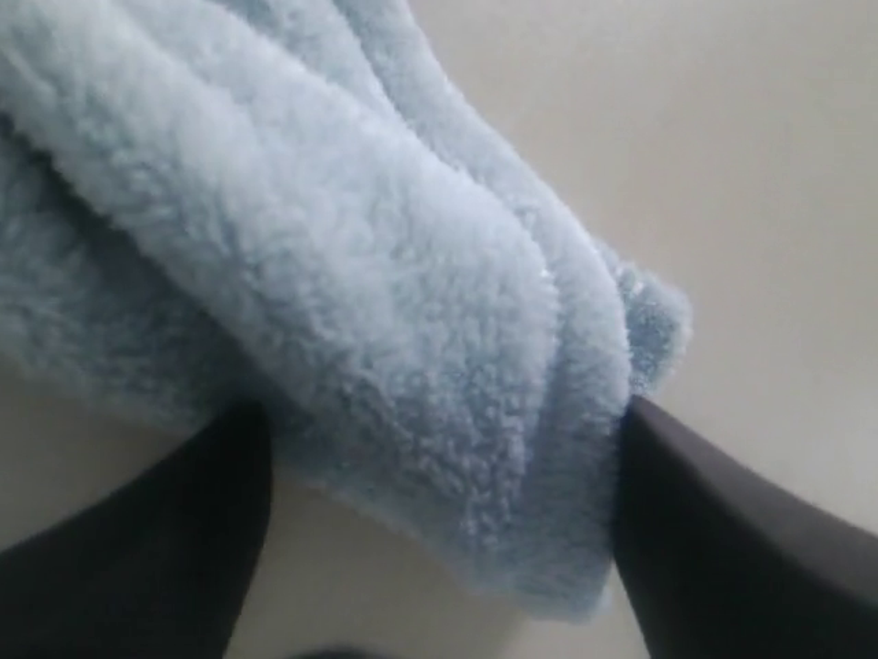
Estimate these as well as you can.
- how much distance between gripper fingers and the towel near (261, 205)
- 59 mm
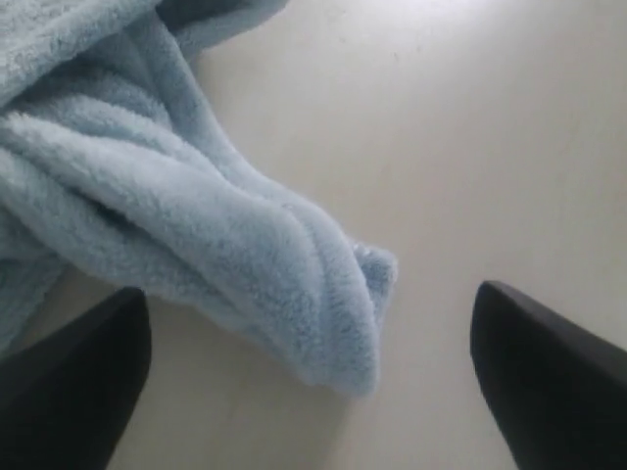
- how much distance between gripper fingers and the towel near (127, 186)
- 77 mm
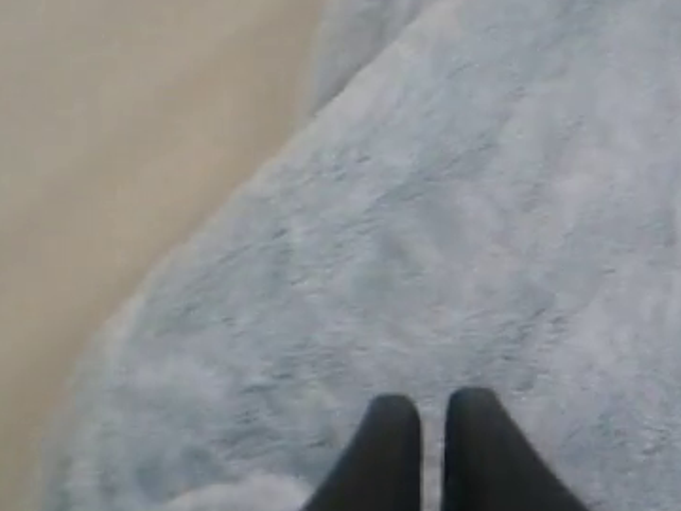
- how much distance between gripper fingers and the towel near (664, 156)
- 155 mm
